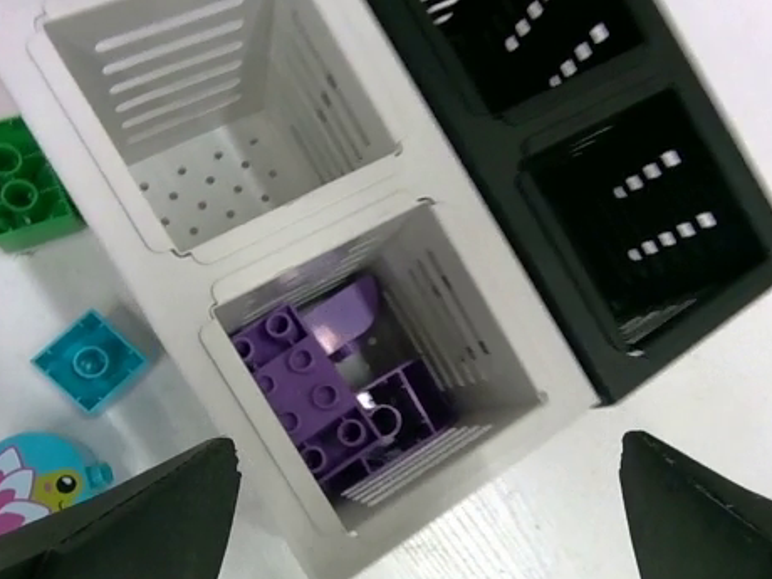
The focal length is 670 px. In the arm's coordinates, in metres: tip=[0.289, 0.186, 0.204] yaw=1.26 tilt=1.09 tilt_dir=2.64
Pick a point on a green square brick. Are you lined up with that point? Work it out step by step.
Green square brick: pixel (24, 207)
Where the gripper would land if lowered straight down: (351, 465)
Error right in the image ~ -0.130 m
Error up in the image ~ 0.113 m
Image right, in the arm's axes = (cos(yaw), sin(yaw)) = (cos(1.26), sin(1.26)) = (0.306, 0.952)
Image up, in the arm's axes = (-sin(yaw), cos(yaw)) = (-0.952, 0.306)
Move = error right * image right + error up * image up = -0.130 * (0.306, 0.952) + 0.113 * (-0.952, 0.306) = (-0.147, -0.089) m
Target = tip + move = (0.289, 0.186) + (-0.147, -0.089) = (0.142, 0.097) m
Length of the move = sqrt((-0.147)**2 + (-0.089)**2) = 0.172 m
Lined up (within 0.02 m)? 0.172 >= 0.02, so no
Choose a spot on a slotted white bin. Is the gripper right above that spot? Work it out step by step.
Slotted white bin: pixel (292, 150)
Where the gripper would land if lowered straight down: (351, 465)
Error right in the image ~ -0.020 m
Error up in the image ~ 0.143 m
Image right, in the arm's axes = (cos(yaw), sin(yaw)) = (cos(1.26), sin(1.26)) = (0.306, 0.952)
Image up, in the arm's axes = (-sin(yaw), cos(yaw)) = (-0.952, 0.306)
Move = error right * image right + error up * image up = -0.020 * (0.306, 0.952) + 0.143 * (-0.952, 0.306) = (-0.142, 0.025) m
Target = tip + move = (0.289, 0.186) + (-0.142, 0.025) = (0.147, 0.211) m
Length of the move = sqrt((-0.142)**2 + 0.025**2) = 0.144 m
Lined up (within 0.02 m)? 0.144 >= 0.02, so no
